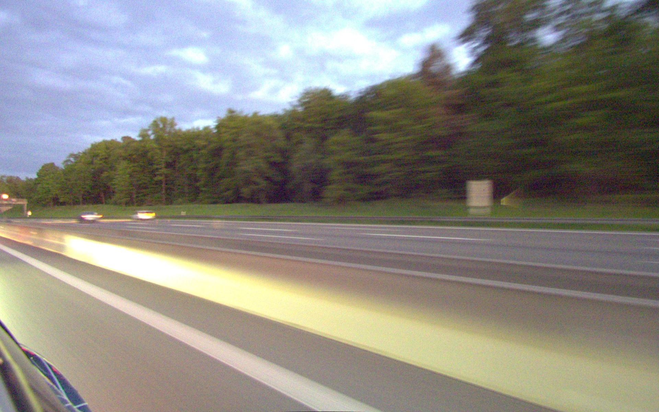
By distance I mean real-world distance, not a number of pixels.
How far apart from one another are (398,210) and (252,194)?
1512 inches

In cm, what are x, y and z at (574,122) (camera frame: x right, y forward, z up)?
(2009, 2756, 643)

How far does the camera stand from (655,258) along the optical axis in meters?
9.20

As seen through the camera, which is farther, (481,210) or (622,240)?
(481,210)

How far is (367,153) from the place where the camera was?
132 ft

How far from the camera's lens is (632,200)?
2516cm

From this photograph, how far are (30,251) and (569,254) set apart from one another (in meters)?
19.1

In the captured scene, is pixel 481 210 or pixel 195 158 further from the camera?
pixel 195 158

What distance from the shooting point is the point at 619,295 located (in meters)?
2.52

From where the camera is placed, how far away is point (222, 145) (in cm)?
6840

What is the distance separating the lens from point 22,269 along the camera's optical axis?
29.9 ft

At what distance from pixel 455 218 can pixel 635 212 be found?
11.7m

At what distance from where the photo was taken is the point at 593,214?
24627mm

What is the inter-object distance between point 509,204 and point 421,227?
11.2 metres

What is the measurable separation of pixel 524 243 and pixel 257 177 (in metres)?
43.0

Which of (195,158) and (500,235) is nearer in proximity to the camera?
(500,235)

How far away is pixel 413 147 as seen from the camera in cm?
3747

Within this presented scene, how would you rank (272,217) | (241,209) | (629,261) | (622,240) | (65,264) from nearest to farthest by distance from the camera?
(629,261) < (65,264) < (622,240) < (272,217) < (241,209)

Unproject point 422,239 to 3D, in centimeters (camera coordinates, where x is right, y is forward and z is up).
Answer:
(445, 1564, -154)

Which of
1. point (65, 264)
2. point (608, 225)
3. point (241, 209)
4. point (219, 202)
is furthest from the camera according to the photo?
point (219, 202)

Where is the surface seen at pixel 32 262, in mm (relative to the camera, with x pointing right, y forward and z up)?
(-8761, 10266, -1676)

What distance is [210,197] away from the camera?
7324 cm

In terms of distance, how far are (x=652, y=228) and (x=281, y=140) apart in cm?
4323
